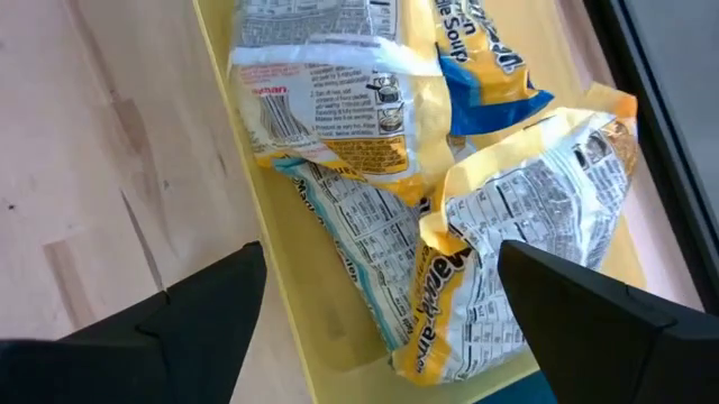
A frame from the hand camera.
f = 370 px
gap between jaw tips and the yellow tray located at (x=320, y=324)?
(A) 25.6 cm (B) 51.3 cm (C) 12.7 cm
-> (C)
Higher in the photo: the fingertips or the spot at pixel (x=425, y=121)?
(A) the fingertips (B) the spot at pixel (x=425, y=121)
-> (B)
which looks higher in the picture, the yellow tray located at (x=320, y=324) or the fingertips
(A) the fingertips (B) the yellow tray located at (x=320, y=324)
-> (A)
